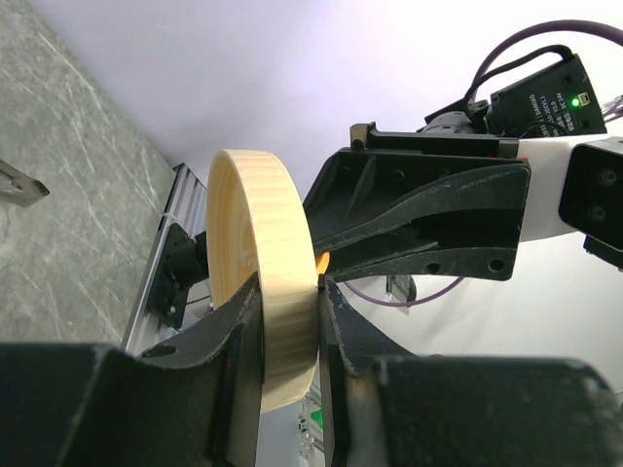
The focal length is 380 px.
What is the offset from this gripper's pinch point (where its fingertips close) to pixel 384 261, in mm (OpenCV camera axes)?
(42, -5, 37)

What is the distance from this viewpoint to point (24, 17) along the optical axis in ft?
1.82

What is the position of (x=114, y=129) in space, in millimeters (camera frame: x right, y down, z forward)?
(-337, -182, 650)

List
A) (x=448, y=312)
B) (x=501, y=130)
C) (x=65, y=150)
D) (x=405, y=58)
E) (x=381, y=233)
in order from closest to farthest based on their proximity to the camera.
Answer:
(x=381, y=233) < (x=501, y=130) < (x=65, y=150) < (x=405, y=58) < (x=448, y=312)

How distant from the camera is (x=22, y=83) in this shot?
0.50m

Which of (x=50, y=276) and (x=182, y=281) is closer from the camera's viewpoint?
(x=50, y=276)

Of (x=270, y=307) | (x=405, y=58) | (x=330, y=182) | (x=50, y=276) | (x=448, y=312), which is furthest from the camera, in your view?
(x=448, y=312)

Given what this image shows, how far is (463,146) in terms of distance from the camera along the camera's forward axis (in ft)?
0.66

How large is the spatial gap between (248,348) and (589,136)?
19.5 cm

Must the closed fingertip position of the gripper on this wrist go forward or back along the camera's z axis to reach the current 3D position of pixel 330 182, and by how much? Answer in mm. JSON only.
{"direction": "forward", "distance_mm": 64}

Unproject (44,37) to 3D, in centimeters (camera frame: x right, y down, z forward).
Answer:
(-40.5, -30.2, 57.4)

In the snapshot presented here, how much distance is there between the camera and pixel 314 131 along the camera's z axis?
81.1cm

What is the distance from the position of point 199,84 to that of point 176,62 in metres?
0.05

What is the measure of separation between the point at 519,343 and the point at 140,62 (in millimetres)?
1367

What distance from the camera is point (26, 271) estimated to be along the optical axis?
40.5 cm

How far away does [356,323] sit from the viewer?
0.09m

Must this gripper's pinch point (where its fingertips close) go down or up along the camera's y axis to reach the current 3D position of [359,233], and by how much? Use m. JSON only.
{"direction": "up", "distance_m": 0.019}

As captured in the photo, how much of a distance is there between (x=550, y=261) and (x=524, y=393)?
1229mm

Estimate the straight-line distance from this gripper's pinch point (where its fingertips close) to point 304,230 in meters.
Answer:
0.03

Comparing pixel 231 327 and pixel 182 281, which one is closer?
pixel 231 327

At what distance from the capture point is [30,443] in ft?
0.10

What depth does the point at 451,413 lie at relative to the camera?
0.03 metres

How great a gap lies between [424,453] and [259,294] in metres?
0.10

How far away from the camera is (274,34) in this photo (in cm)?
67.8

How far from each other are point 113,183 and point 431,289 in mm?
931

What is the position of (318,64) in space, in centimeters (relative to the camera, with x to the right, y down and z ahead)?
(1.6, -32.5, 71.9)

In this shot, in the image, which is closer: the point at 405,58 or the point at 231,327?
the point at 231,327
